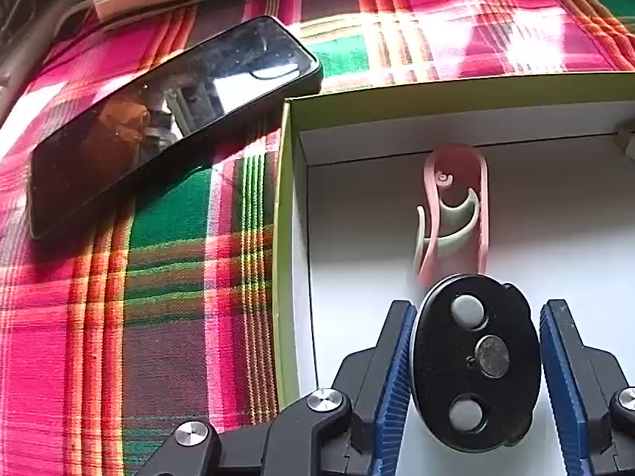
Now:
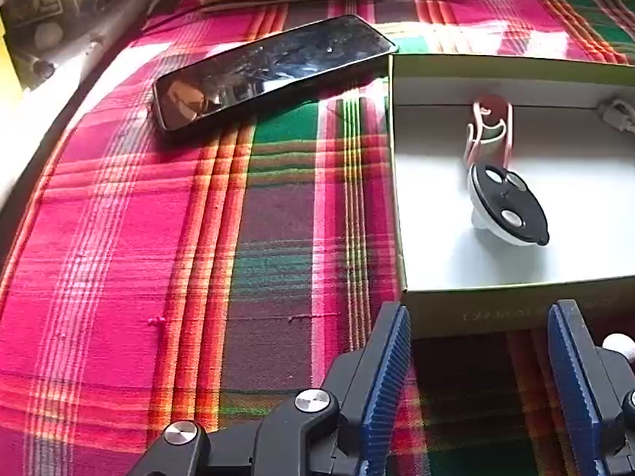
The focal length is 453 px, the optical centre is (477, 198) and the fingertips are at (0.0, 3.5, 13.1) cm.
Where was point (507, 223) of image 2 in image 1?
[455, 430]
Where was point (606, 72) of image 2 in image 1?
[625, 84]
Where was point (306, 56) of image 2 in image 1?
[202, 91]
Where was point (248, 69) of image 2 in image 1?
[131, 123]
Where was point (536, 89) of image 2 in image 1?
[525, 118]
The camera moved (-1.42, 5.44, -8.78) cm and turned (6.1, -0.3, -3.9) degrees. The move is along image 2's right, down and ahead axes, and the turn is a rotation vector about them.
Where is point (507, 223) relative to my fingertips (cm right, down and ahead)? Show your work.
Same point in image 1: (455, 430)
Lens distortion: significant, but it mostly cancels in the depth
Without the rotation = (455, 430) rotated by (-6.1, 0.3, 3.9) degrees = (438, 492)
Disparity in y = 492 - 223 = 269 px
Pixels from centre = 492 - 198 = 294 px
Depth = (focal length · move down - pixels from centre · move ahead) / disparity = (453 · 5.44 - 294 · (-8.78)) / 269 = (2464.32 - (-2581.32)) / 269 = 5045.64 / 269 = 18.8 cm
Right of the camera = (x - centre x) · depth / focal length = (507 - 477) · 18.8 / 453 = 1.2 cm
Down from the camera = (y - centre y) · depth / focal length = (223 - 198) · 18.8 / 453 = 1.0 cm
Offset = (right, down, depth) - fingertips = (1.2, 1.0, 18.8) - (0.0, 3.5, 13.1) = (1.2, -2.5, 5.7) cm
Between the fingers? no
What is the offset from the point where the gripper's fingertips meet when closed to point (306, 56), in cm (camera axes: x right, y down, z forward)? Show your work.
Same point in image 1: (202, 91)
Lens distortion: too large to triangulate
Depth ≈ 26.9 cm
Right of the camera ≈ -11.1 cm
Down from the camera ≈ -9.2 cm
Offset = (right, down, depth) - fingertips = (-11.1, -9.2, 26.9) - (0.0, 3.5, 13.1) = (-11.1, -12.7, 13.8) cm
Between the fingers? no
